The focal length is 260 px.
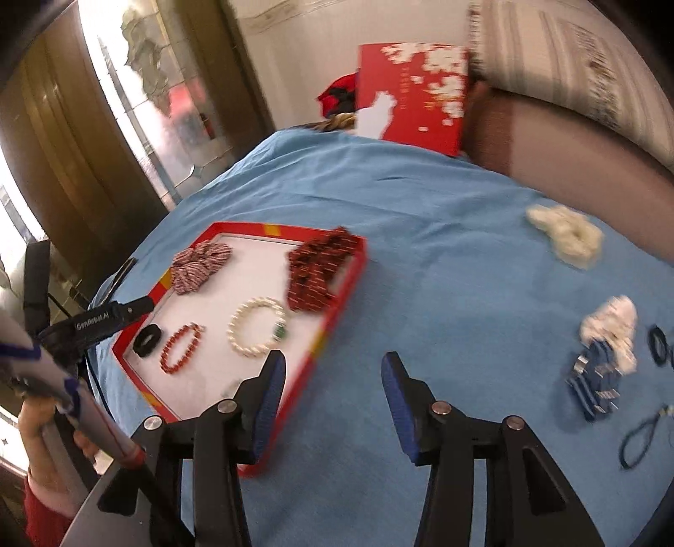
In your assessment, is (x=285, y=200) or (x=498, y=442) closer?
(x=498, y=442)

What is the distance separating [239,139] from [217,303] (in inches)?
35.37

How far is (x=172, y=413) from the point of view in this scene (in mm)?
206

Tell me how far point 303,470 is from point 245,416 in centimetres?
13.4

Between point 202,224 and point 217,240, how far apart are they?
0.082 m

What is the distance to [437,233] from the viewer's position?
0.300 meters

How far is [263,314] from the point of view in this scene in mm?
265

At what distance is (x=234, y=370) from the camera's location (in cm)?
23.0

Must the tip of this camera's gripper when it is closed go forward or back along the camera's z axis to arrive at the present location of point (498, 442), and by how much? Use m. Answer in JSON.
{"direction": "back", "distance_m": 0.066}

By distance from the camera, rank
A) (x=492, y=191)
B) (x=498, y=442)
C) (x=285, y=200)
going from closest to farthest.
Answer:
(x=498, y=442)
(x=492, y=191)
(x=285, y=200)

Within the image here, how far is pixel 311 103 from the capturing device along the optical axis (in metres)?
0.852

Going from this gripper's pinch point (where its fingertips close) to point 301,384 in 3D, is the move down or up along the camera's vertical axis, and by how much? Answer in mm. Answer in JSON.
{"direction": "down", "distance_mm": 43}

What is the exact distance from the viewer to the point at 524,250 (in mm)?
254

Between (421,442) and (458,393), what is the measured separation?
0.466ft

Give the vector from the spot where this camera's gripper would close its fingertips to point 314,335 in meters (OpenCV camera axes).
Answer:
(-0.019, 0.006, 0.110)

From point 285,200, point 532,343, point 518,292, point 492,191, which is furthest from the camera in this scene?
point 285,200

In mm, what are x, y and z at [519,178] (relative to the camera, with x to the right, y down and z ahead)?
(355, -213, 363)

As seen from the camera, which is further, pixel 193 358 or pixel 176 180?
pixel 176 180

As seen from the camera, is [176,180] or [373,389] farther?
[176,180]

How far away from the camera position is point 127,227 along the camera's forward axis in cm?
66.0

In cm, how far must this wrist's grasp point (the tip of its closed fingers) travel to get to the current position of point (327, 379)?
9.6

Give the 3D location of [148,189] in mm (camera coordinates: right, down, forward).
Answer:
(-639, -349, 678)

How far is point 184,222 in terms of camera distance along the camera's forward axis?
458 mm

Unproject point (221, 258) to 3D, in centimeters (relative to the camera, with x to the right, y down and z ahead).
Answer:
(-15.1, -4.3, 32.5)

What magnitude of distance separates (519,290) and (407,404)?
0.223 m

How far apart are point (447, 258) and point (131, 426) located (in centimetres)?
42.7

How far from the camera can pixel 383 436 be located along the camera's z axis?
175 mm
